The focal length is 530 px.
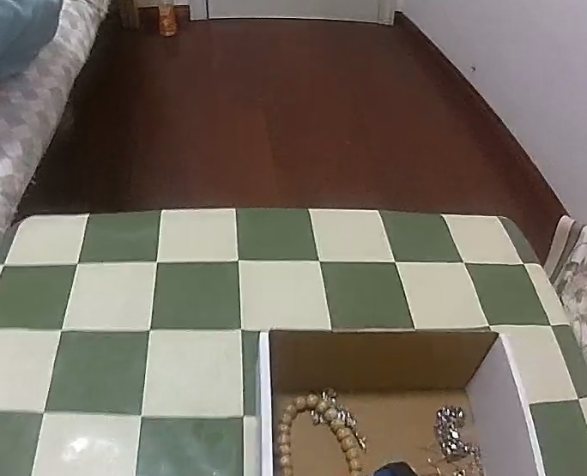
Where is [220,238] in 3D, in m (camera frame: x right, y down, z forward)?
(-0.071, 0.000, 0.506)

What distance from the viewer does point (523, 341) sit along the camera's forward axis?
45.1 cm

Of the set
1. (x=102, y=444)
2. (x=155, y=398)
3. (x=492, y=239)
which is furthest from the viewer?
(x=492, y=239)

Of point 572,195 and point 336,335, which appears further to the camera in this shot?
point 572,195

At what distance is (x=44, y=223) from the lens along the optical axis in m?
0.501

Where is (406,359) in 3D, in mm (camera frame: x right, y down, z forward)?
(85, 85, 373)

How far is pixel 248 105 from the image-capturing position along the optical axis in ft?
5.349

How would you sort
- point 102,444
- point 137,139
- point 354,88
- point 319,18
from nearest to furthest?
1. point 102,444
2. point 137,139
3. point 354,88
4. point 319,18

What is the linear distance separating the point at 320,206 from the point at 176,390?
0.936 meters

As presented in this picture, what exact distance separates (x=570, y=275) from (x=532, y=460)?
0.597 m

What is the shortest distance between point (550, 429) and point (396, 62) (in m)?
1.861

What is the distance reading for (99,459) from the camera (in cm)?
32.5

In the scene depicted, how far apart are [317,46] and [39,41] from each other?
1574mm

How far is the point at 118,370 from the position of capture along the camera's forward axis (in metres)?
0.384

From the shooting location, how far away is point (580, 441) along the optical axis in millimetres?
380

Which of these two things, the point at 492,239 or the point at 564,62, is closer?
the point at 492,239

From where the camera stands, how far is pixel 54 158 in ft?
4.426

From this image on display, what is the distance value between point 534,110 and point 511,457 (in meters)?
1.311

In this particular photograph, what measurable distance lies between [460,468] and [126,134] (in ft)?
4.414

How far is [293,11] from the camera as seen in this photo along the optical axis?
2282mm

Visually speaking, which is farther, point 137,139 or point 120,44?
point 120,44

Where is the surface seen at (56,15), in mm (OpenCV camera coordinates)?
(-319, -337, 662)

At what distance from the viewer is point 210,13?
2.224m
